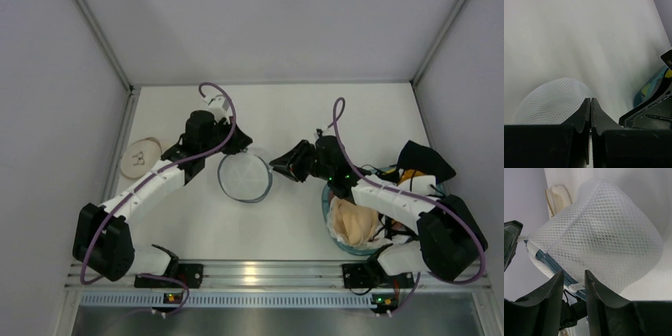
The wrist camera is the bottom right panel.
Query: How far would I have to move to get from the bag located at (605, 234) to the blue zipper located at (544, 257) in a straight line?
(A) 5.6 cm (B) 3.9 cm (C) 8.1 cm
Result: C
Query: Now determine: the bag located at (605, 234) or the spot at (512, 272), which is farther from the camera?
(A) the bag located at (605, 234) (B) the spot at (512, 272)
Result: B
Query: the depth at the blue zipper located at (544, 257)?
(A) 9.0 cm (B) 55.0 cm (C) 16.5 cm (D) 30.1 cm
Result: C
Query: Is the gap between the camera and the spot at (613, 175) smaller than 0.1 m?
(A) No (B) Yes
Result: A
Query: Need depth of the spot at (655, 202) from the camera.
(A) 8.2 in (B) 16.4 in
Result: A
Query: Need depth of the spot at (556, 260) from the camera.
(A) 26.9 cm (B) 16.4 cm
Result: B
